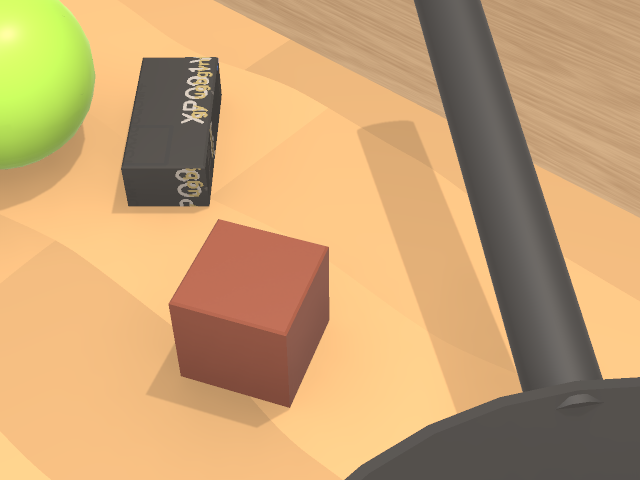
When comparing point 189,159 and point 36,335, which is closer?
point 36,335

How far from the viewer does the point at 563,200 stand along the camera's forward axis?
398 mm

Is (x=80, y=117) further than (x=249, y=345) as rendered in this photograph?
Yes

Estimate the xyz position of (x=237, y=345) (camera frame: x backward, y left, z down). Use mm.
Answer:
(-321, 24, 31)

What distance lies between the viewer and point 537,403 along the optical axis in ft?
0.930

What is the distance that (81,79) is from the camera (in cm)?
38.9

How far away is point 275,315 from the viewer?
0.314m

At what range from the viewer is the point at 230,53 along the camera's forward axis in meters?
0.460

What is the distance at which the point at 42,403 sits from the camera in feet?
1.110

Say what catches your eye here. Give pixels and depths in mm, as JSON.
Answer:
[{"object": "box", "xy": [173, 132], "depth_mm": 395}]

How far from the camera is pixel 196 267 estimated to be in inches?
12.88

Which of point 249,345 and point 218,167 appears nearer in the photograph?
point 249,345

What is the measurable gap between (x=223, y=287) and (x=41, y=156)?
113 millimetres

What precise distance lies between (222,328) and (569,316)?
99 millimetres

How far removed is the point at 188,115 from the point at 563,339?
173 mm

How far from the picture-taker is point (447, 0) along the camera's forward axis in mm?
363

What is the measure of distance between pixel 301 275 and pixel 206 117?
10.1 centimetres

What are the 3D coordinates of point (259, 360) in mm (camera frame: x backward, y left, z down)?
(-323, 18, 36)
